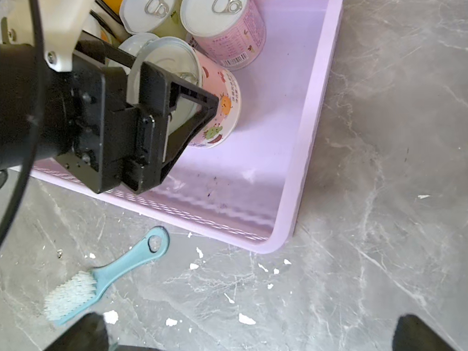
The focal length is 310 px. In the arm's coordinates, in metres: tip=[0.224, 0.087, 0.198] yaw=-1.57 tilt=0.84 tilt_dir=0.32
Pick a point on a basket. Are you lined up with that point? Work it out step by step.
Basket: at (275, 126)
Where the gripper would land, going straight down: (318, 290)
Offset right in the image ≈ -0.033 m
Offset up in the image ≈ 0.147 m
Image right, in the arm's axes = (cos(yaw), sin(yaw)) = (cos(-1.57), sin(-1.57)) = (0.001, -1.000)
Image up, in the arm's axes = (-sin(yaw), cos(yaw)) = (1.000, 0.001)
Move = offset right · image right + offset up · image up = -0.033 · (0.001, -1.000) + 0.147 · (1.000, 0.001) = (0.147, 0.033) m
New position = tip + move = (0.224, 0.087) + (0.147, 0.033) = (0.371, 0.120) m
Distance to move = √(0.147² + 0.033²) = 0.151 m
Lined up (within 0.02 m)? 0.151 ≥ 0.02, so no
